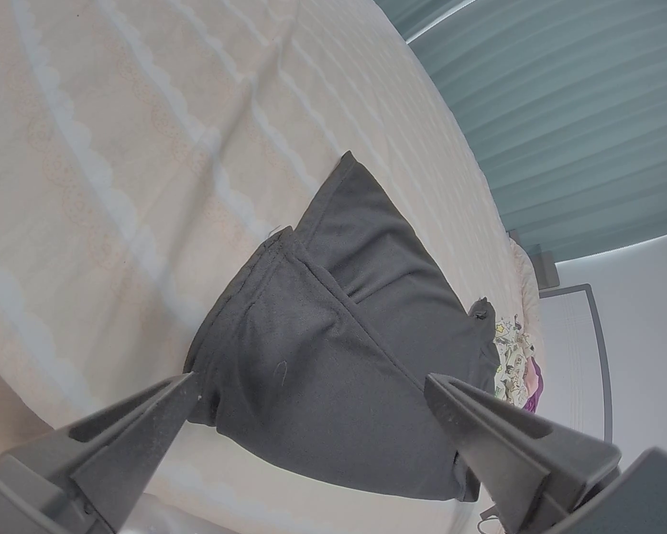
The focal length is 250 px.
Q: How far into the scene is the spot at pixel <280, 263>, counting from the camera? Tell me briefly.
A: 17.6 cm, roughly.
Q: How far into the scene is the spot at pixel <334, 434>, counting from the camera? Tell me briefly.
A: 17.5 cm, roughly.
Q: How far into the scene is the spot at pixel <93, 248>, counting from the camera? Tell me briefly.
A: 9.5 cm, roughly.
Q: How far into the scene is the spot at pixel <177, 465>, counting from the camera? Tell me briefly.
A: 10.0 cm, roughly.
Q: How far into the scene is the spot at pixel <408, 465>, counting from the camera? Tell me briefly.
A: 23.2 cm, roughly.
